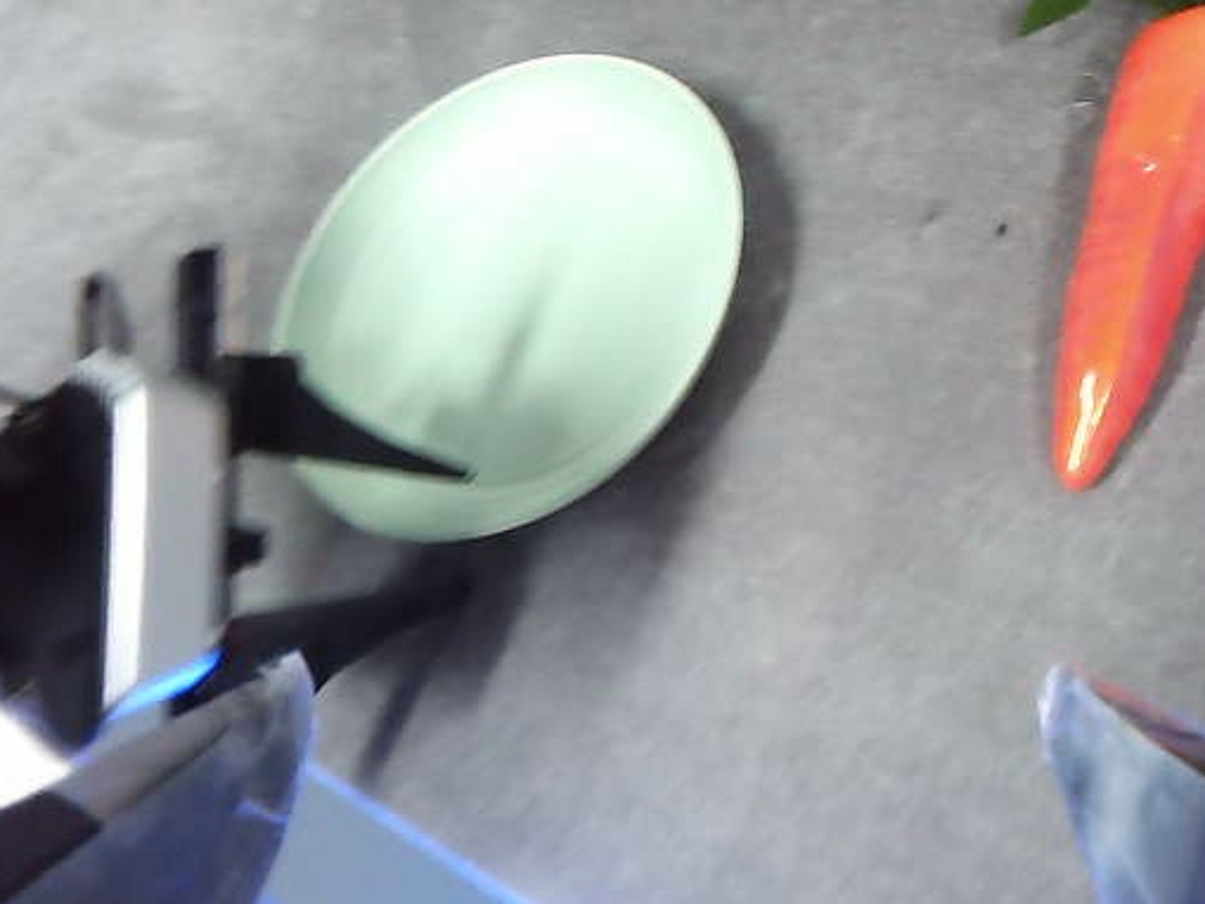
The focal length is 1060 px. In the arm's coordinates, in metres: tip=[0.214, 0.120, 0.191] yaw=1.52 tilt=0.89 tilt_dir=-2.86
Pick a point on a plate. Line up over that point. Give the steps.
Plate: at (529, 254)
Where the gripper would land: (929, 868)
Offset right in the picture ≈ -0.136 m
Offset up in the picture ≈ 0.234 m
Picture right, in the arm's axes = (cos(yaw), sin(yaw)) = (cos(1.52), sin(1.52)) = (0.051, 0.999)
Picture up, in the arm's axes = (-sin(yaw), cos(yaw)) = (-0.999, 0.051)
Move = offset right × picture right + offset up × picture up = -0.136 × (0.051, 0.999) + 0.234 × (-0.999, 0.051) = (-0.241, -0.124) m
Target = tip + move = (0.214, 0.120) + (-0.241, -0.124) = (-0.027, -0.004) m
Length of the move = √((-0.241)² + (-0.124)²) = 0.271 m
Already lined up (within 0.02 m)? 0.271 ≥ 0.02, so no
